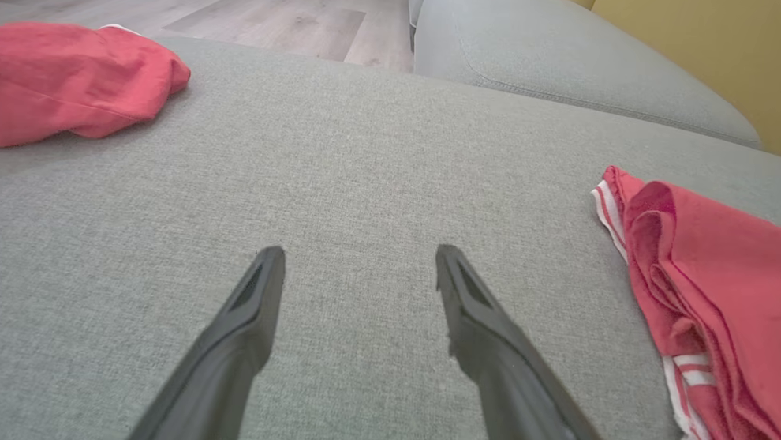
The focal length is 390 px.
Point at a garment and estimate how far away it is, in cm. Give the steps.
Position in the image: (9, 84)
Endpoints: (12, 24), (32, 140)
Span in pixels = √((32 − 12)² + (140 − 24)²) = 118 px
Real span ≈ 6.8 cm
Distance from the camera = focal length × real span / span in pixels = 390 × 6.8 / 118 = 22.5 cm
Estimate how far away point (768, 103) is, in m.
0.667
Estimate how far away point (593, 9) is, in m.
1.382
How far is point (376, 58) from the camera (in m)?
1.602
